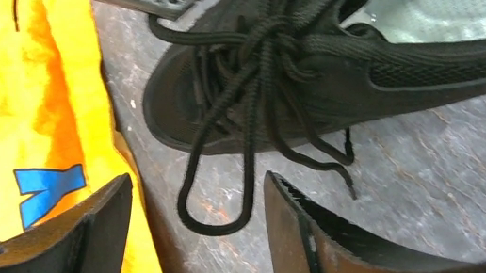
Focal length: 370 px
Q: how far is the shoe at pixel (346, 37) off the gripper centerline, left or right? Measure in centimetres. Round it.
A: Right: 4 centimetres
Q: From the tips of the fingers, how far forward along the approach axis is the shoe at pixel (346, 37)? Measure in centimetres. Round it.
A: ~1 centimetre
